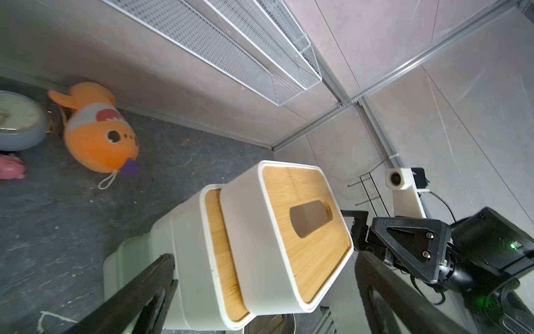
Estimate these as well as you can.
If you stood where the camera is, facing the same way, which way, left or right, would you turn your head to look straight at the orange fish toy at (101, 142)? left
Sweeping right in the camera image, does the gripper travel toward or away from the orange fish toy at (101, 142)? away from
